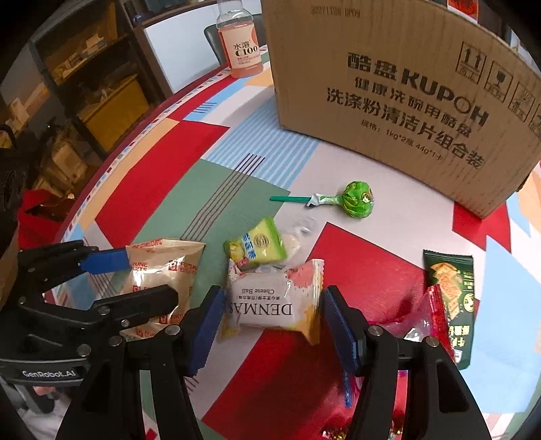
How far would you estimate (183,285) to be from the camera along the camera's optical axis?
0.419 ft

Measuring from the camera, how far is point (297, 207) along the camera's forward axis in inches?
6.28

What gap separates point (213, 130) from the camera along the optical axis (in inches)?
8.87

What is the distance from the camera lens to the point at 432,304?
0.297 ft

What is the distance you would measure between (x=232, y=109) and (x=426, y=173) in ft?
0.793

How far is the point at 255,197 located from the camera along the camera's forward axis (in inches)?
6.67

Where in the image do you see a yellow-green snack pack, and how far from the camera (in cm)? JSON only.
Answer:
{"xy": [256, 245], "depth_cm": 12.9}

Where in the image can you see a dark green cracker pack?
[451,288]

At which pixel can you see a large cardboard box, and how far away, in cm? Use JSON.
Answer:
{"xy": [405, 84], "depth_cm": 8.9}

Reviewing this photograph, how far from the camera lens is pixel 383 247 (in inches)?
5.31

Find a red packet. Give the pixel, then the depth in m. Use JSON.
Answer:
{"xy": [436, 318], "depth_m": 0.085}

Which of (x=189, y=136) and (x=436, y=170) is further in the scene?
(x=189, y=136)

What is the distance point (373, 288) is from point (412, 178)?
0.110 m

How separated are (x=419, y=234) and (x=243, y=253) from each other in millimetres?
133

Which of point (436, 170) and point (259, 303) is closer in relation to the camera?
point (259, 303)

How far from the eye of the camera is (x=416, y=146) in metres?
0.124

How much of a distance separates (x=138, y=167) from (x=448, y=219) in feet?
1.134

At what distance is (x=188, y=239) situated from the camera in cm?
16.2

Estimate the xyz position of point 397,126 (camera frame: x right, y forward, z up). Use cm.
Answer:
(9.4, 12.2, 8.0)

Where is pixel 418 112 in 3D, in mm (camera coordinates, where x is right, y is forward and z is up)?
(100, 100, 84)

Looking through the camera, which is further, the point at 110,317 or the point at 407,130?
the point at 407,130

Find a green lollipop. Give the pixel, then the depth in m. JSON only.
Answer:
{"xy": [355, 200], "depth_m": 0.132}
